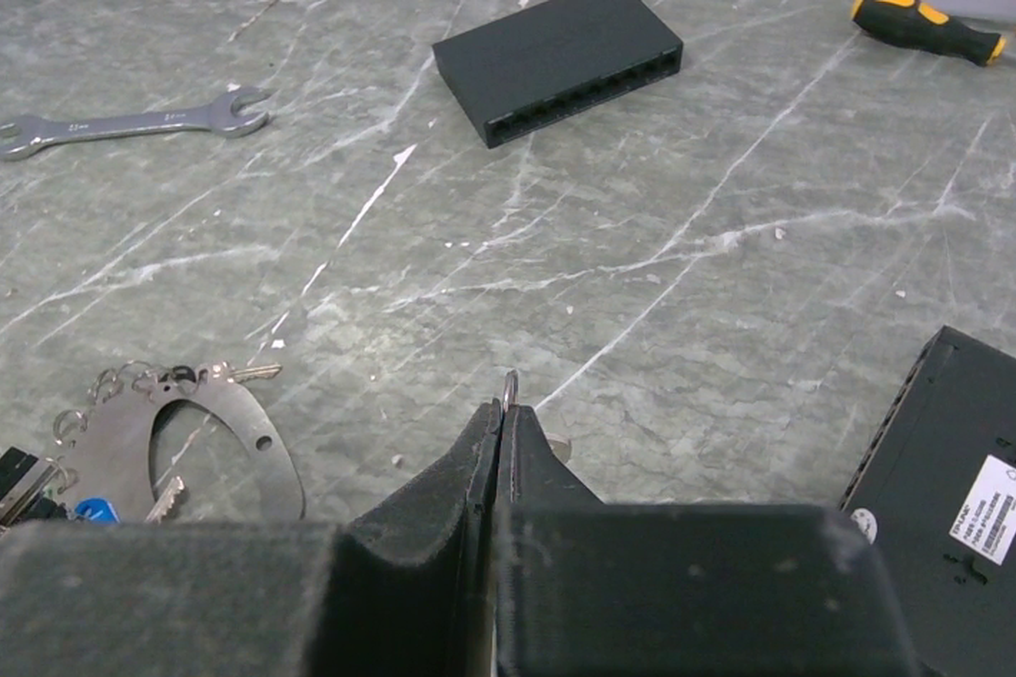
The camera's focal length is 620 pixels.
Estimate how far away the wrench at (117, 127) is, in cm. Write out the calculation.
Actual span ≈ 20.1 cm
Endpoints: (2, 142), (242, 111)
Span in pixels = √((242 - 2)² + (142 - 111)²) = 242 px
Depth = focal length · actual span / span in pixels = 620 · 20.1 / 242 = 51.5 cm
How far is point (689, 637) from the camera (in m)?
0.030
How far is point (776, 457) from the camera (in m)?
0.317
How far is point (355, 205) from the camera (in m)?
0.428
